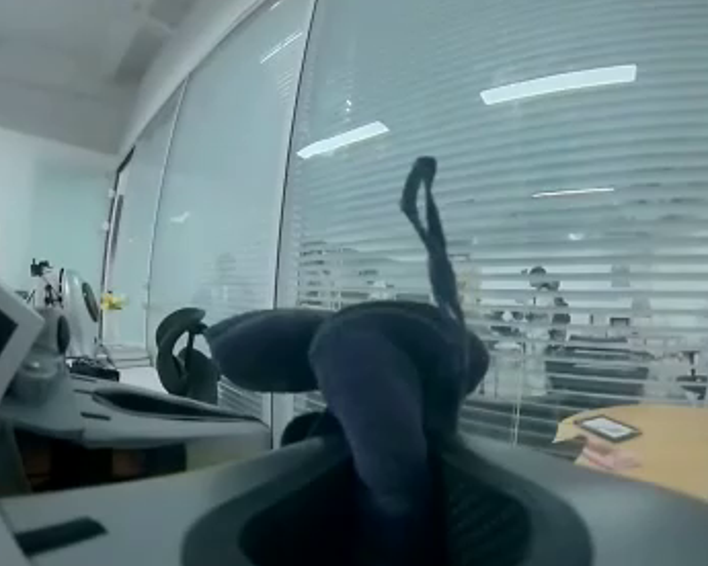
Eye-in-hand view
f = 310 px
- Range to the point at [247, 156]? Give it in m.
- roughly 0.895 m
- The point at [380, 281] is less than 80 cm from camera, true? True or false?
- true
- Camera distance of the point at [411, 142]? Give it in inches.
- roughly 21.3 in
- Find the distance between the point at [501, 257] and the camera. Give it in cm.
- roughly 42.4 cm
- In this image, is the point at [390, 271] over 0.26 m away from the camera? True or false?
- true
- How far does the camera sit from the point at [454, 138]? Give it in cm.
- roughly 48.5 cm
